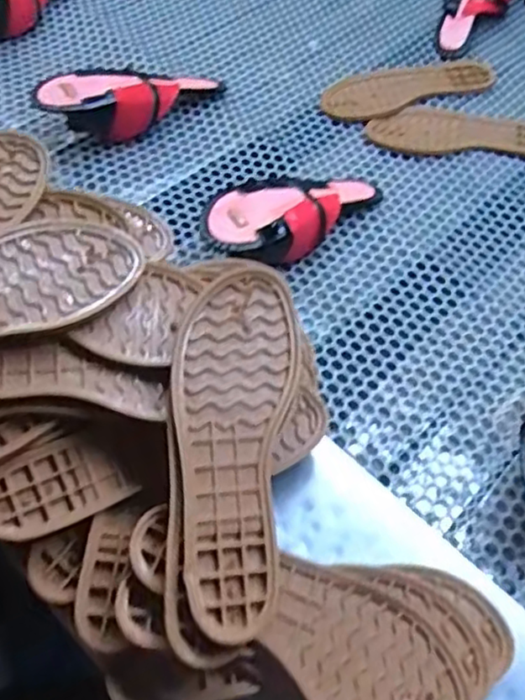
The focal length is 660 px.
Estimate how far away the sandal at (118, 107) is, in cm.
77.7
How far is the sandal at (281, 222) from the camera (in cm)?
69.7
